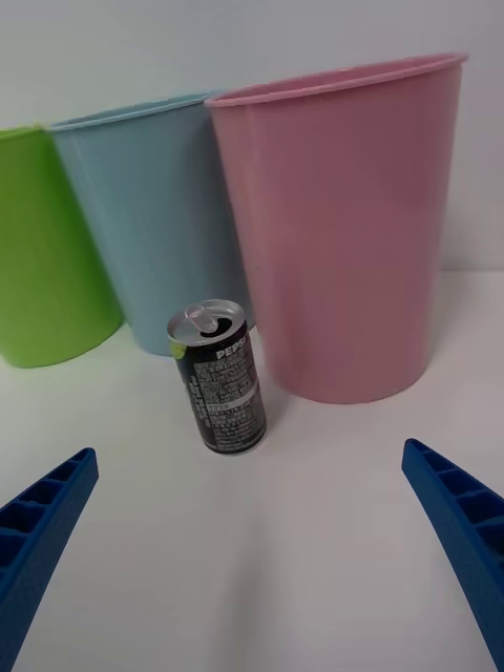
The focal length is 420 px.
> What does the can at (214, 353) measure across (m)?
The span of the can at (214, 353) from edge to edge is 0.048 m.
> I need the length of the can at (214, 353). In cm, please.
At full length, the can at (214, 353) measures close to 11.1 cm.
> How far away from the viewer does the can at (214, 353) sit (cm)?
The camera sees the can at (214, 353) at a depth of 25.4 cm.
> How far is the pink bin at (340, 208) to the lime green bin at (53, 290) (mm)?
The estimated distance from the lime green bin at (53, 290) to the pink bin at (340, 208) is 312 mm.
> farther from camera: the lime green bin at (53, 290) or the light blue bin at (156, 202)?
For the lime green bin at (53, 290) versus the light blue bin at (156, 202), the deeper object is the lime green bin.
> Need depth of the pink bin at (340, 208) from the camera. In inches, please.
The range from the camera to the pink bin at (340, 208) is 9.6 in.
